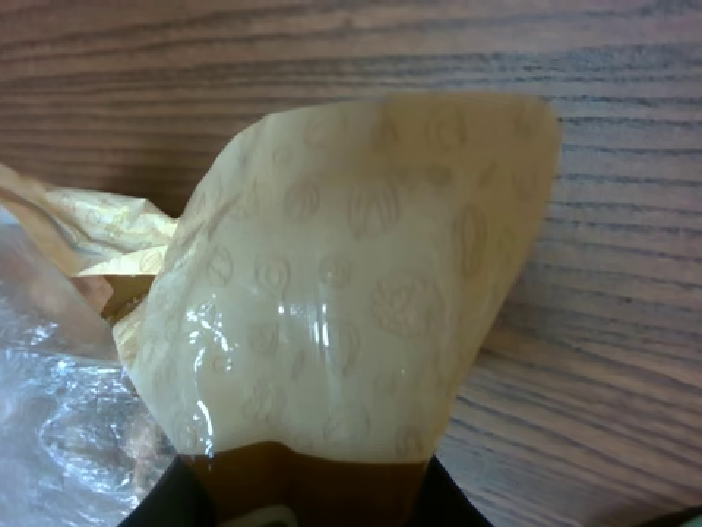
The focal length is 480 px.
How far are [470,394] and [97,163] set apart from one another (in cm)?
19.8

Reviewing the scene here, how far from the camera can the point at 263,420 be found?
6.8cm

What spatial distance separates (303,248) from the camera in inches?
2.90

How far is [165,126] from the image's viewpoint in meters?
0.208

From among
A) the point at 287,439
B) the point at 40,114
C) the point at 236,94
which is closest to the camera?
the point at 287,439

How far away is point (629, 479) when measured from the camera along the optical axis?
0.182m

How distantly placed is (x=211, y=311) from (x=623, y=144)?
0.510ft

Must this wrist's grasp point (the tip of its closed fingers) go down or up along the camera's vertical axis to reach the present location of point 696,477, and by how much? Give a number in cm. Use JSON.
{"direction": "down", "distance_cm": 4.2}

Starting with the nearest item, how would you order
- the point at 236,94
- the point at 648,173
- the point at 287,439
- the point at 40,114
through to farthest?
1. the point at 287,439
2. the point at 648,173
3. the point at 236,94
4. the point at 40,114

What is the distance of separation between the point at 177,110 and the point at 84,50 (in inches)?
2.28

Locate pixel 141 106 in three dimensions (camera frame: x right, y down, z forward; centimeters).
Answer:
(-9.6, -7.2, 21.0)

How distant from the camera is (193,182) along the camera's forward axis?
0.684 feet

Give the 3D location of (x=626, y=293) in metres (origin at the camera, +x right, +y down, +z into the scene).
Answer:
(0.097, 0.011, 0.173)

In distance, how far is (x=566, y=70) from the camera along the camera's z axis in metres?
0.168

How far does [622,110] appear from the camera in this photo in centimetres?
16.6

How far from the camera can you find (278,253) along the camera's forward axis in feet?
0.245

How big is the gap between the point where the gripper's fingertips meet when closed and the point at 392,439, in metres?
0.031

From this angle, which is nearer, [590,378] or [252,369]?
[252,369]

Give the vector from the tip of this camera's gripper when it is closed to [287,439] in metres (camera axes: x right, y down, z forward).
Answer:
(-0.003, -0.009, -0.027)

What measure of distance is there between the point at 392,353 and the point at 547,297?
0.129m

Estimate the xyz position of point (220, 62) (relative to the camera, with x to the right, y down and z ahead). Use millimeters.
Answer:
(-56, -86, 198)

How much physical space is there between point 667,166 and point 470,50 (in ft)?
0.256

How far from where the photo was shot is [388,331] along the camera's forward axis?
2.74 inches

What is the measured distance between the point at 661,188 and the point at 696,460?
9.8 centimetres

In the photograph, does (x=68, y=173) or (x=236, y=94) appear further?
(x=68, y=173)

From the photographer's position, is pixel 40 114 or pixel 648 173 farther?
pixel 40 114

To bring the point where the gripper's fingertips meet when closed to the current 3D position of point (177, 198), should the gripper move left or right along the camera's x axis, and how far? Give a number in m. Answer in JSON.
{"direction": "left", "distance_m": 0.073}
